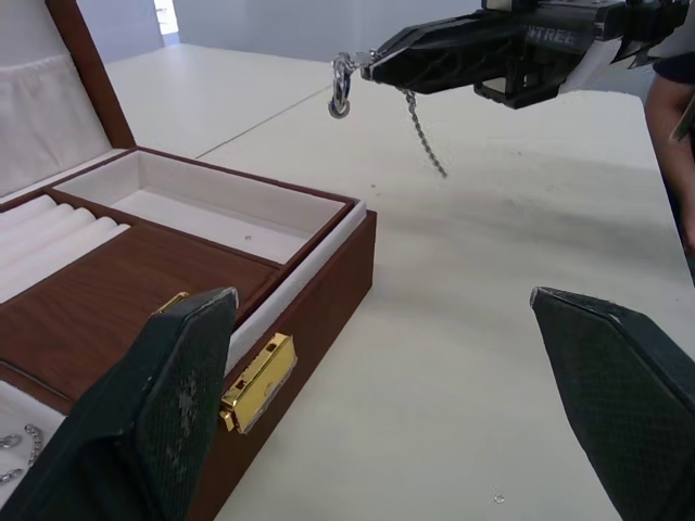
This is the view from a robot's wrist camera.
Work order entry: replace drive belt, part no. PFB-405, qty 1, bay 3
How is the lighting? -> Fairly even, soft indoor light
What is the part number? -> The part number is PFB-405.
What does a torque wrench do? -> It tightens a bolt or nut to a specific, set torque.
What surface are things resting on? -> They are resting on a large, plain white tabletop.
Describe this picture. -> An open brown wooden jewelry box with a pale lining sits on a white table, while a black robotic gripper holds a silver chain nearby and two dark gripper fingers frame the view.
